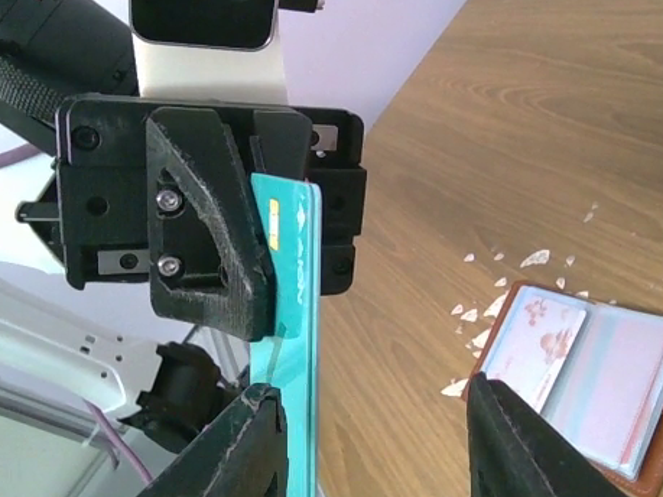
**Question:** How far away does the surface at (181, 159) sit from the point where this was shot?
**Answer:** 6.0 inches

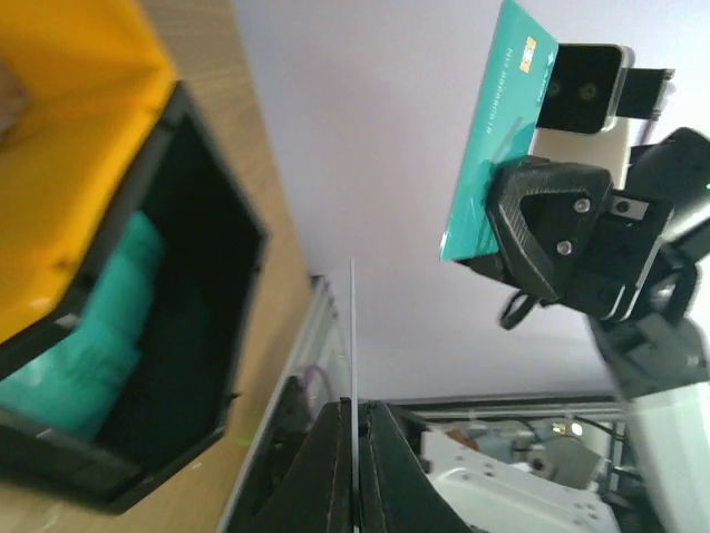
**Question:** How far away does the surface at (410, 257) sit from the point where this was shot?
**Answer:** 25.5 inches

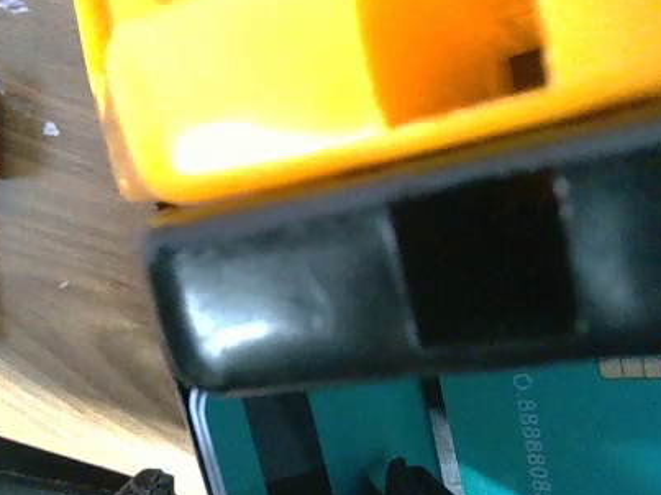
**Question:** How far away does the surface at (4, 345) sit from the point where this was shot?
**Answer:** 6.0 inches

